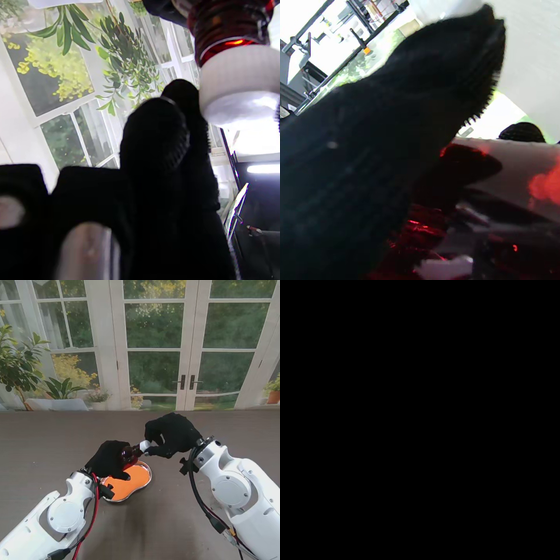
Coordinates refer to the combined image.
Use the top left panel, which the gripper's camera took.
Please tell me the depth of pixel (169, 139) as seen from the camera. [centimetres] Number only.
=> 7.4
Less than 5 cm from the camera: is that where the white cap at pixel (241, 83) is?
=> no
Of pixel (113, 130) and pixel (217, 12), which is a longer way from the camera?
=> pixel (113, 130)
Estimate the camera's range to pixel (88, 99). [centimetres] Number only.
=> 65.1
Distance, the white cap at pixel (241, 83) to pixel (21, 2) (centimetres)? Number only.
=> 57.3
